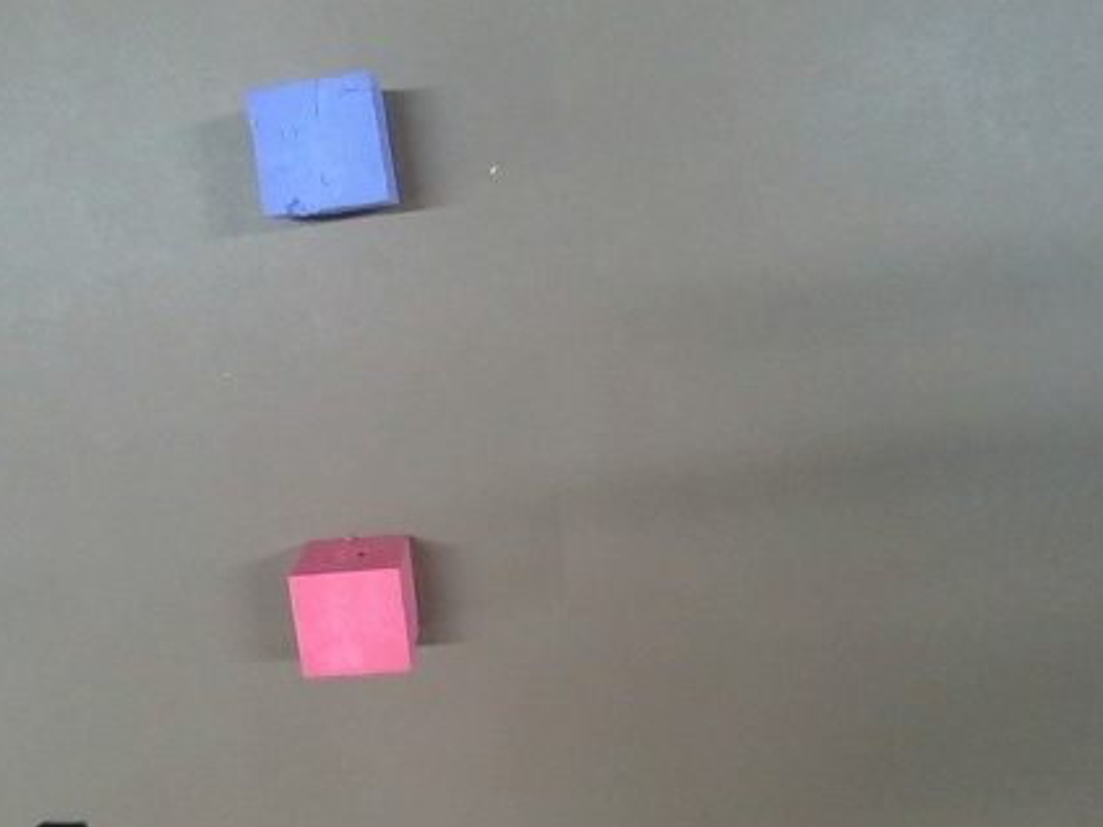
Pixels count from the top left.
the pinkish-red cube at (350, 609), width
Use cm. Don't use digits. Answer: seven centimetres
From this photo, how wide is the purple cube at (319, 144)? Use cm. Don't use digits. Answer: six centimetres
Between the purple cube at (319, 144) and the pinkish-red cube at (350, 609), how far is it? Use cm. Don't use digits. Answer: twenty-three centimetres
